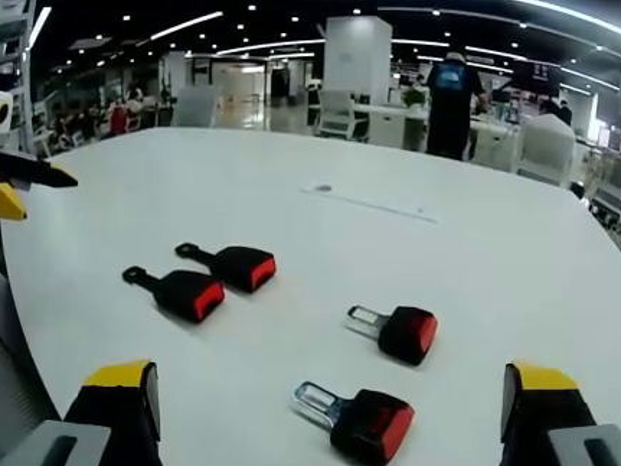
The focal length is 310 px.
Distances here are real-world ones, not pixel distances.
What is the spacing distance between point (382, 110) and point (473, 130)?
103.4cm

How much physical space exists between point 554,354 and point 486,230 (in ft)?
1.050

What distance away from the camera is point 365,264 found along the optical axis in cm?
41.3

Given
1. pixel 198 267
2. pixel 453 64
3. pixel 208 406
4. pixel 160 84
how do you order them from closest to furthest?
pixel 208 406
pixel 198 267
pixel 453 64
pixel 160 84

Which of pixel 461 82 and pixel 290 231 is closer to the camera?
pixel 290 231

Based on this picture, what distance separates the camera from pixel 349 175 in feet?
2.604

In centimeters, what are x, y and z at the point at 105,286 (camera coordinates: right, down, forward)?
(-27.8, 7.2, 34.2)

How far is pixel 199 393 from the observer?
22.4cm

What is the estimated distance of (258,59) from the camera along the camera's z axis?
6.137 metres

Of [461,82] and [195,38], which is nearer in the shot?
[461,82]

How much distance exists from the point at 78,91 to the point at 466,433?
24.191 feet

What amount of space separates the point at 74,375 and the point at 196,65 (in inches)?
293.20

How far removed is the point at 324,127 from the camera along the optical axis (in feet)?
11.025

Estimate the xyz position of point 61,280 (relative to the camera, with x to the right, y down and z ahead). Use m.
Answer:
(-0.375, 0.071, 0.340)

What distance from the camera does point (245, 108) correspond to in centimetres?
588.4

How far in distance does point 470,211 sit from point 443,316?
14.91 inches

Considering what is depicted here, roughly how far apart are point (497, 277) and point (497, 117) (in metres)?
3.328

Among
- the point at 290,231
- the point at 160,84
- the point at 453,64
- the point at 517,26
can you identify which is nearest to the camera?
the point at 290,231

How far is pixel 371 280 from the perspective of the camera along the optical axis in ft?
1.243

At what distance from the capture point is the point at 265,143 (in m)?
1.192

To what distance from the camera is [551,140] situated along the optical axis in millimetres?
1831

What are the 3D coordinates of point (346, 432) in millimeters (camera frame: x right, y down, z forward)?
(23, 133, 172)

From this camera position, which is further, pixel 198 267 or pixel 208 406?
pixel 198 267
